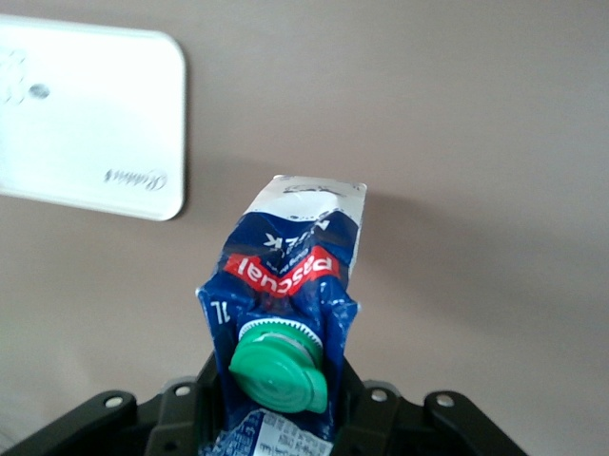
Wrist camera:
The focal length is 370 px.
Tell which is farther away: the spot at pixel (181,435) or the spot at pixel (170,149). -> My answer is the spot at pixel (170,149).
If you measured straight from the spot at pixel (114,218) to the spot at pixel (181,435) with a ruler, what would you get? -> roughly 0.478 m
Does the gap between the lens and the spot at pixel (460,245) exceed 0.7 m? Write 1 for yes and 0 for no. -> 0
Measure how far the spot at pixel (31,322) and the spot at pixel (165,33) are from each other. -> approx 0.504 m
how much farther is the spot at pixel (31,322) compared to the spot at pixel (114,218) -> About 0.092 m further away.
